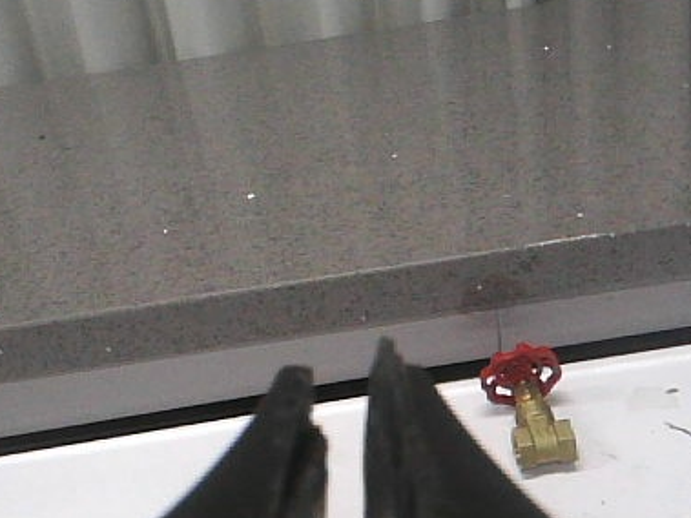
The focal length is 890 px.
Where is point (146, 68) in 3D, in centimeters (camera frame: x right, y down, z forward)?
(-25.5, -24.4, 114.2)

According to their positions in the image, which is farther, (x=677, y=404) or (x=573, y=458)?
(x=677, y=404)

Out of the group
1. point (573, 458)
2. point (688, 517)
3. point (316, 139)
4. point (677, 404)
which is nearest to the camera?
point (688, 517)

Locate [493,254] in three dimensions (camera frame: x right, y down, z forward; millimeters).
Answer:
(95, -3, 572)

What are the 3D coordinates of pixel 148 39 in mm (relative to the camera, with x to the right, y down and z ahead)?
(-257, -287, 1164)

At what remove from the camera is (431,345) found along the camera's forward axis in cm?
61.0

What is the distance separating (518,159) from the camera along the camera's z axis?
696mm

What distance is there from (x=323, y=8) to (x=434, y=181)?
0.537 metres

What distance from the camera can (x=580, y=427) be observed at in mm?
557

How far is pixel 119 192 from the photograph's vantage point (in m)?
0.762

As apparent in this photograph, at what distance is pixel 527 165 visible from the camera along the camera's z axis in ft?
2.238

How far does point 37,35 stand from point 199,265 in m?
0.677

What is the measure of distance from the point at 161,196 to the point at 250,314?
0.200 m

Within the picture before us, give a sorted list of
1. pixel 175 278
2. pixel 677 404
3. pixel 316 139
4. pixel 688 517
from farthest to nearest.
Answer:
1. pixel 316 139
2. pixel 175 278
3. pixel 677 404
4. pixel 688 517

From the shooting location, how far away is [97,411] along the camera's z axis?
62.1cm

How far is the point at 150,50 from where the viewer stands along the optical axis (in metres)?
1.172

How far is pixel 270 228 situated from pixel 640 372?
275 millimetres

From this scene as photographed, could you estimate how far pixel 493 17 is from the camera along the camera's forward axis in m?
1.087

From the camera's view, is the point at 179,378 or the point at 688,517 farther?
the point at 179,378

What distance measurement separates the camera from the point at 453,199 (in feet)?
2.126

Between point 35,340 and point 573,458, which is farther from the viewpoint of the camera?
point 35,340

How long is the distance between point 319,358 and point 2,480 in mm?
222

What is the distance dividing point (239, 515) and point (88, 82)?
1096mm
